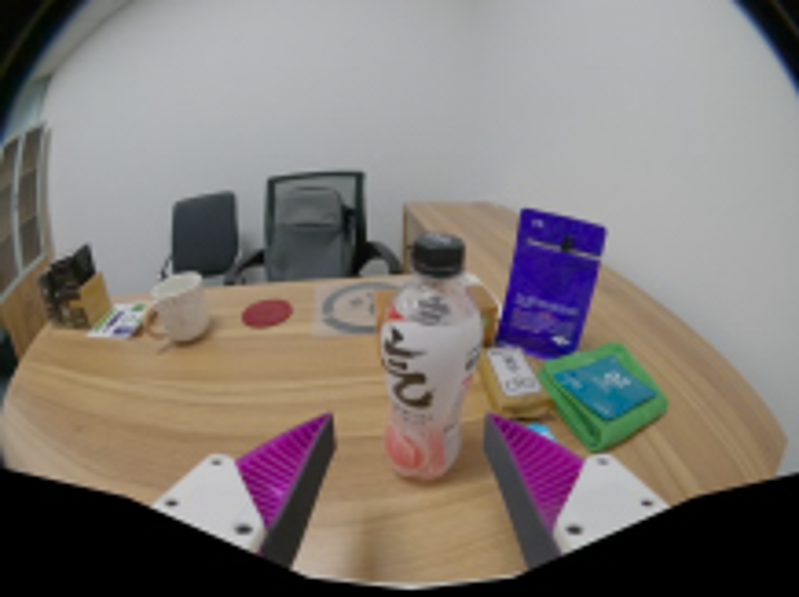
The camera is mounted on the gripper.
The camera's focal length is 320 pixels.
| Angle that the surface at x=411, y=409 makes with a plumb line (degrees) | 6 |
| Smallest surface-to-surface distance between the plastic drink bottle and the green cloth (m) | 0.124 |
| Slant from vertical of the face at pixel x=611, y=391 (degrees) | 85 |
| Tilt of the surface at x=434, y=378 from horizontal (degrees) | 89 |
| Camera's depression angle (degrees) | 28 |
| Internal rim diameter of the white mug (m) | 0.082 |
